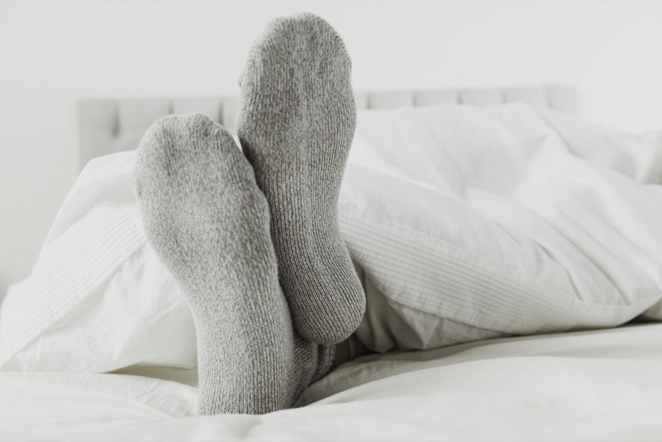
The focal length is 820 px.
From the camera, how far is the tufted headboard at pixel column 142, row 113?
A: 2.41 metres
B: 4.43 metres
A
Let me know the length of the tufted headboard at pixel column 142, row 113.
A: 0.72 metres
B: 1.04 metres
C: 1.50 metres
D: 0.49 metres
C
